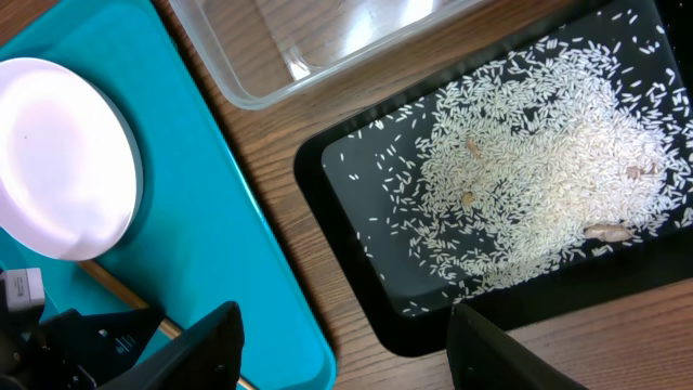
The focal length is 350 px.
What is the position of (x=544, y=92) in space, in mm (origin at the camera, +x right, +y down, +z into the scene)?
(140, -71, 244)

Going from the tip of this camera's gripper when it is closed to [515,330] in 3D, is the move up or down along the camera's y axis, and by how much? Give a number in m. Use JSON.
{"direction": "down", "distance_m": 0.079}

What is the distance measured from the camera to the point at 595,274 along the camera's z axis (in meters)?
0.261

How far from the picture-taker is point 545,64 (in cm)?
24.0

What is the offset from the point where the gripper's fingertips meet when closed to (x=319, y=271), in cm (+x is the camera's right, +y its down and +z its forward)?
(-2.1, 3.5, 22.0)

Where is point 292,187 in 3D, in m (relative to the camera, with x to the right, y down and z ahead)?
(-0.043, -0.005, 0.301)

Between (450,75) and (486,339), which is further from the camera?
(450,75)

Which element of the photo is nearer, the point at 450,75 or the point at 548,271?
the point at 450,75

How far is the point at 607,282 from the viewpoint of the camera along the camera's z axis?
255 millimetres

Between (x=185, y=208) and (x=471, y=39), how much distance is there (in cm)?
27.7

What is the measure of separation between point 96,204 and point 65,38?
15.0cm

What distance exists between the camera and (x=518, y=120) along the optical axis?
25.1 cm

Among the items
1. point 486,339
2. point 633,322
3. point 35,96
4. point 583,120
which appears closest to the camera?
point 486,339

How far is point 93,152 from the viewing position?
1.060ft

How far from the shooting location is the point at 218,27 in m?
0.281

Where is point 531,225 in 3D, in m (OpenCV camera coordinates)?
(0.143, 0.025, 0.267)

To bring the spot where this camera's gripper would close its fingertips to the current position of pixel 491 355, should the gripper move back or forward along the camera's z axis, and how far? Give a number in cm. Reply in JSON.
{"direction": "back", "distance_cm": 2.7}

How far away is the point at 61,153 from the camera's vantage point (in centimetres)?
33.1

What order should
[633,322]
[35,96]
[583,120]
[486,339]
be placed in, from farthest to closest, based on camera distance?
[35,96], [633,322], [583,120], [486,339]

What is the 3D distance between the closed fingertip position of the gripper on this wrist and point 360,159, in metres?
0.197

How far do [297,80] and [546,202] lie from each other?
0.211m

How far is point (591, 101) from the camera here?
239mm

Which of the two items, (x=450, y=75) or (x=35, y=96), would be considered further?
(x=35, y=96)

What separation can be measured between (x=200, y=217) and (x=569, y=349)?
0.334m

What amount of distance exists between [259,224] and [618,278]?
284 mm

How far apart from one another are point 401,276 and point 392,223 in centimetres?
4.8

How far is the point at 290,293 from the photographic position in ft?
1.060
